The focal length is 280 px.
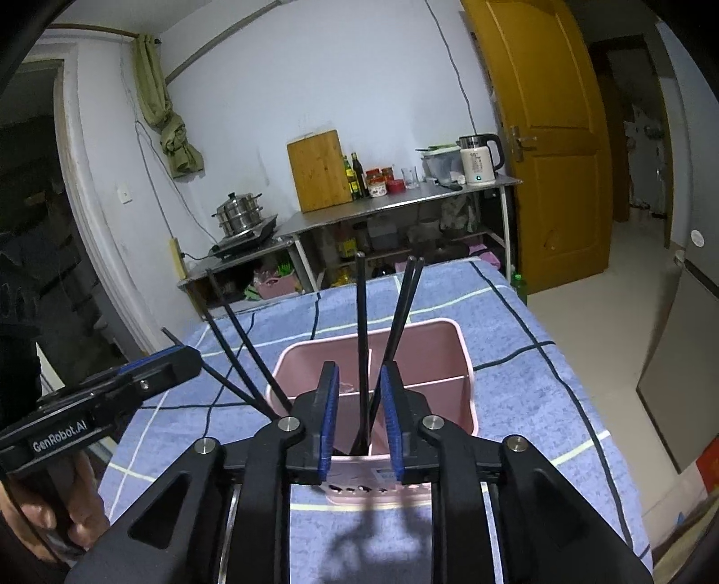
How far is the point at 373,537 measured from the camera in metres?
0.18

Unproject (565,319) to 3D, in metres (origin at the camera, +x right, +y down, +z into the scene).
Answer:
(1.106, 0.088, 1.169)

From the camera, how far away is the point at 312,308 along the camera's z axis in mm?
562

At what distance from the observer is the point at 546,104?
87.8cm

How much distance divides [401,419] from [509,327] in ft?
1.11

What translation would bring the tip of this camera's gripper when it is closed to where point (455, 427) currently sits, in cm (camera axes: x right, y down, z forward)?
(2.8, 0.1, -5.5)

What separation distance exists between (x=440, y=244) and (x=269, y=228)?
36.14 inches

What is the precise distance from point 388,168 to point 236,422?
1.47m

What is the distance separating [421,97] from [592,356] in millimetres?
1620

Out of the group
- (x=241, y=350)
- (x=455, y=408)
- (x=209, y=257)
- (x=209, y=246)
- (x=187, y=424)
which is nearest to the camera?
(x=455, y=408)

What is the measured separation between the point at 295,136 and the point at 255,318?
127.2cm

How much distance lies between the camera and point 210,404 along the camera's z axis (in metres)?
0.39

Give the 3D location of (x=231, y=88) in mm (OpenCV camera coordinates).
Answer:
(-770, -1310, 1181)

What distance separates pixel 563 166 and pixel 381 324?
4.695 feet

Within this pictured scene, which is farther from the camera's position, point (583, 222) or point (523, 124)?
point (583, 222)

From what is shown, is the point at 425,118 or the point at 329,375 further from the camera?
the point at 425,118

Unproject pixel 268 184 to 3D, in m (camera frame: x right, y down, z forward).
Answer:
(-0.543, -0.715, 1.513)

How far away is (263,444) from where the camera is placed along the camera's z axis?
67 mm

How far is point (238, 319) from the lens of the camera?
0.62 m

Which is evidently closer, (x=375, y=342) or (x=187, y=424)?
(x=375, y=342)

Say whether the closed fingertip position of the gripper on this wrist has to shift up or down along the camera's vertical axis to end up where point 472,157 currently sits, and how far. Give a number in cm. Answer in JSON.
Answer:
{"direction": "up", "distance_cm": 66.9}

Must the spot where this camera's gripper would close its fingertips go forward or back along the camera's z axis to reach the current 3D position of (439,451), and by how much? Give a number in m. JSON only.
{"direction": "back", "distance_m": 0.063}

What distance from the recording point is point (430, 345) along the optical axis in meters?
0.22

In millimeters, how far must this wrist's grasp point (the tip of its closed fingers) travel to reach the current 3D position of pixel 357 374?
120

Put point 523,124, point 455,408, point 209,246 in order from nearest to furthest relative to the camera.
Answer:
point 455,408 < point 523,124 < point 209,246

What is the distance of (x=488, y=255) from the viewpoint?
4.273 ft

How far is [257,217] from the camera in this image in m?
1.35
